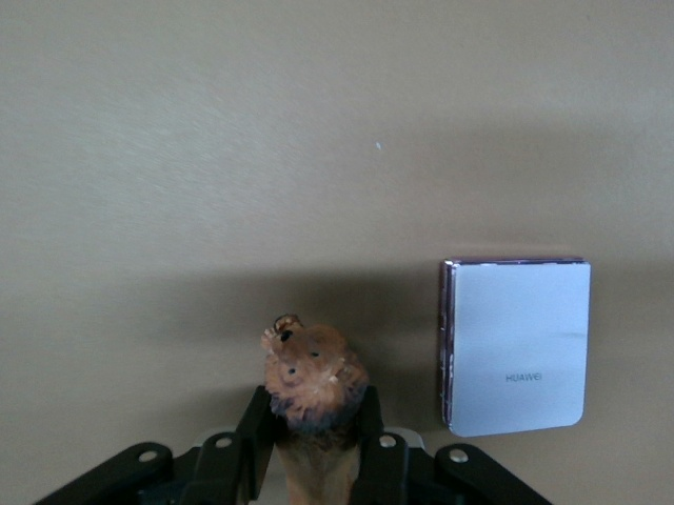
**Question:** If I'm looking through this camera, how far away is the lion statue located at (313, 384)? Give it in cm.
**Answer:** Close to 13.2 centimetres.

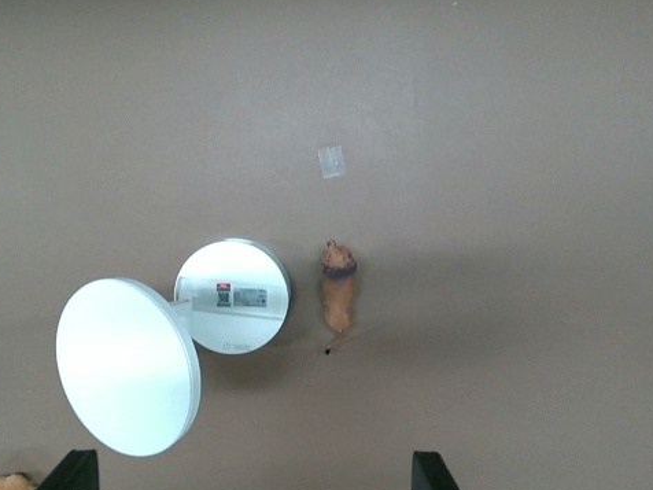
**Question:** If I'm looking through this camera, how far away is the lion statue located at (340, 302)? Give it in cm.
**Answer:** Close to 51.1 centimetres.

